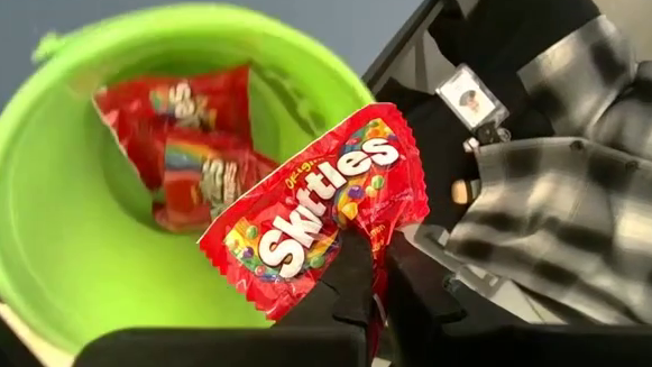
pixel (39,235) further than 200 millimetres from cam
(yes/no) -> no
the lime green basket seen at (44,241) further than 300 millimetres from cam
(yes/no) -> no
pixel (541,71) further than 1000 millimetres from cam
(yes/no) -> no
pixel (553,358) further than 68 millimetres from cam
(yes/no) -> no
